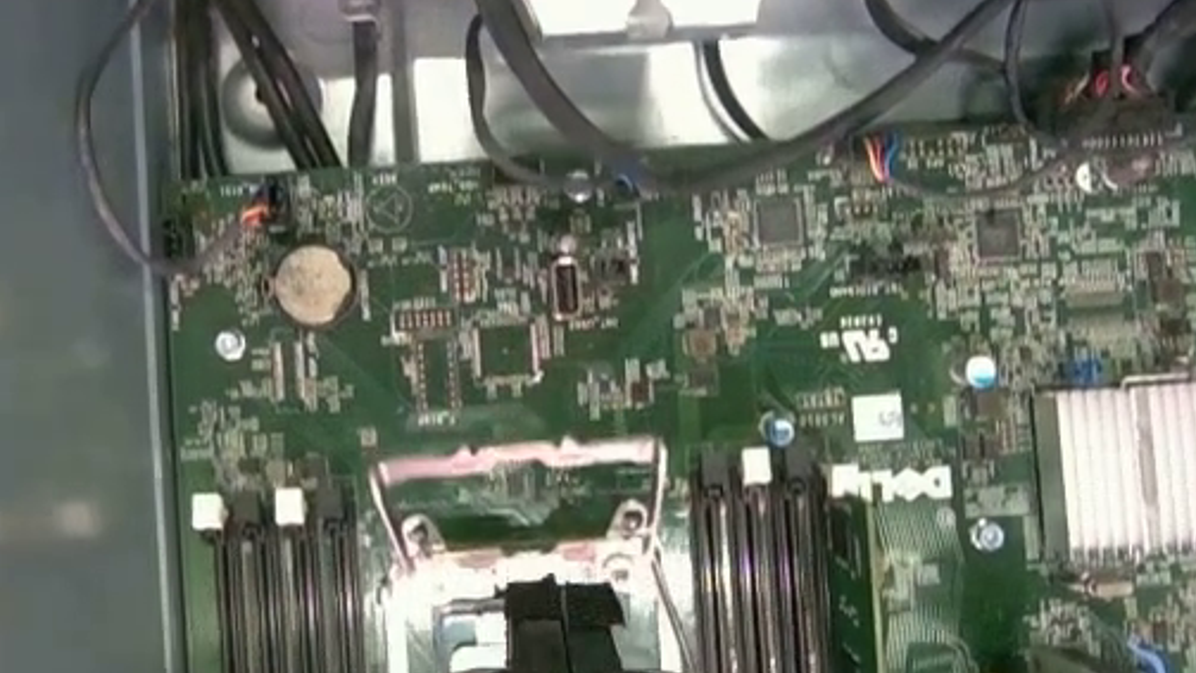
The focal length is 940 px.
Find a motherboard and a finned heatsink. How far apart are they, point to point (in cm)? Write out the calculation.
Motherboard: at (876, 441), depth: about 24.8 cm
Finned heatsink: at (1135, 457), depth: about 23.8 cm
Difference across the image: about 6.3 cm
Depth difference = 24.8 - 23.8 = 1.0 cm
Total distance = sqrt(difference across the image^2 + depth difference^2) = sqrt(6.3^2 + 1.0^2) = 6.4 cm
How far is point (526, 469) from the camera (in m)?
0.25
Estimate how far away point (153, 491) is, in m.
0.24
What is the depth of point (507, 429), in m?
0.25
